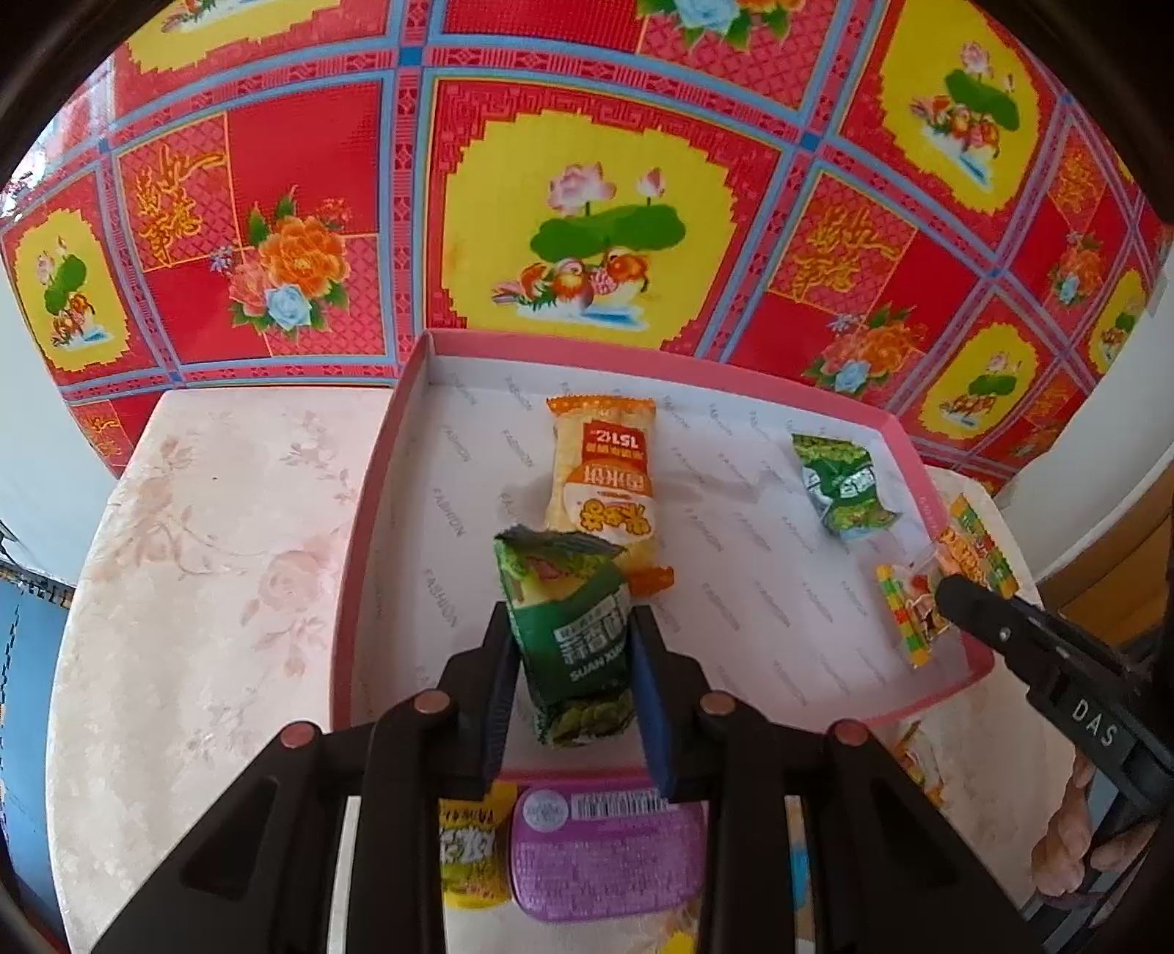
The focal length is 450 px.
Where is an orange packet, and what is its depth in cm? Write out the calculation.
Location: (599, 470)
Edges: (550, 500), (652, 489)
Span in pixels = √((652 - 550)² + (500 - 489)²) = 103 px
Real span ≈ 4.1 cm
Distance from the camera = focal length × real span / span in pixels = 450 × 4.1 / 103 = 17.9 cm
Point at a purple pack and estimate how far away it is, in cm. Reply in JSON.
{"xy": [606, 852], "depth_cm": 10.2}
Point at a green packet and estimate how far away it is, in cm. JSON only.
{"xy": [577, 632], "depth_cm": 10.0}
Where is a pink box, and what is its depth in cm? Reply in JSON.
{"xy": [382, 470], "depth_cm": 15.6}
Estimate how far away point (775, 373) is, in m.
0.231
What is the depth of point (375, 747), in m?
0.062
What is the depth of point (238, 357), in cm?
18.6
